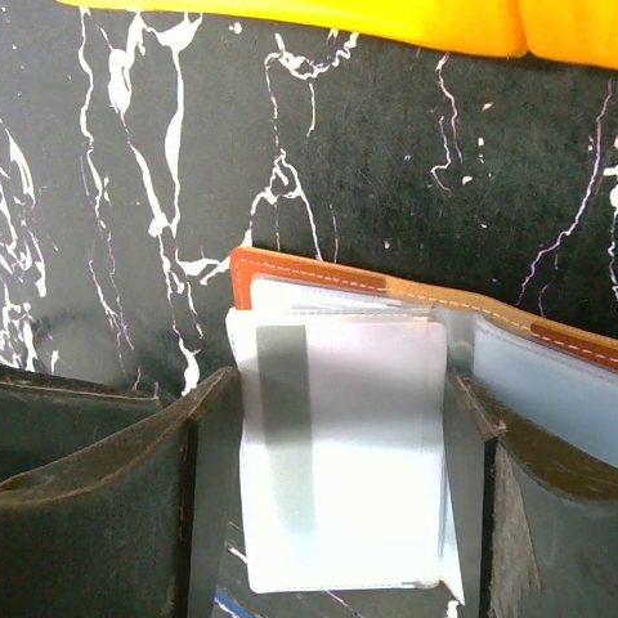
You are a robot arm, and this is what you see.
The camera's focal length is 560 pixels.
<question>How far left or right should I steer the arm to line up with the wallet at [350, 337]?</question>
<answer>right by 2 mm</answer>
